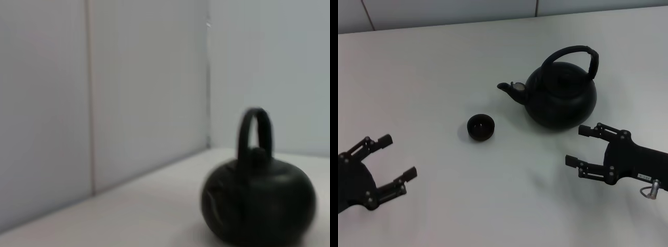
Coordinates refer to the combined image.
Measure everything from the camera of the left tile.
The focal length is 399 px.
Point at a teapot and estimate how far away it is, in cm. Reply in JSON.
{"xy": [258, 196], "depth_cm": 41.8}
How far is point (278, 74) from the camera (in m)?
0.87
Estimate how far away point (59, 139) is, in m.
0.59
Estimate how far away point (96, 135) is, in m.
0.65
